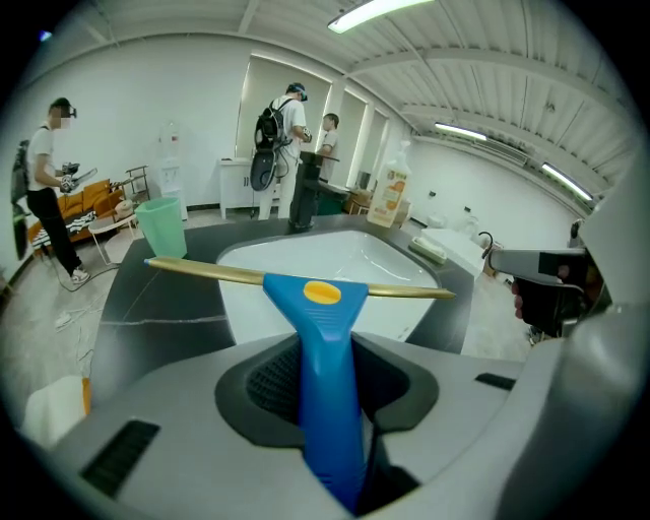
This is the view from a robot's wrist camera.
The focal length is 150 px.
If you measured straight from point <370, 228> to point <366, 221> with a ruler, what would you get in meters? about 0.05 meters
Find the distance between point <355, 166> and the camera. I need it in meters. about 3.49 meters
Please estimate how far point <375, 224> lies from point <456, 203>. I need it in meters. about 5.04 meters
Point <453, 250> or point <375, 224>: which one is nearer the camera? point <375, 224>
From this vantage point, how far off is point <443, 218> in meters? about 3.76 meters
